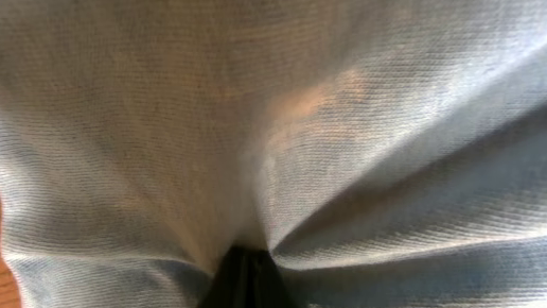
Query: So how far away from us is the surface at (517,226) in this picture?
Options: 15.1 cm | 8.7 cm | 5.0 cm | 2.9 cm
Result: 8.7 cm
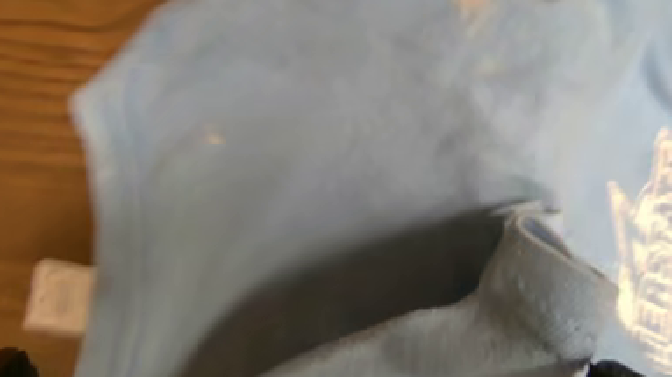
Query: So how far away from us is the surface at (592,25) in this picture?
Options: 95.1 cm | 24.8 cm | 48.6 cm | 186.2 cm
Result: 24.8 cm
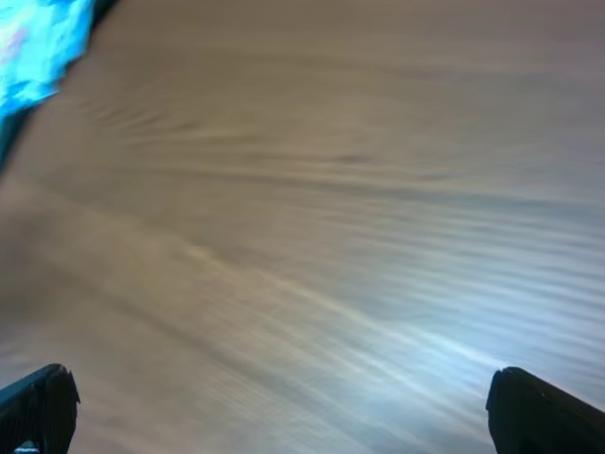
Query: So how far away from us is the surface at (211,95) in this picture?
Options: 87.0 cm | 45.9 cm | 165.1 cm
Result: 45.9 cm
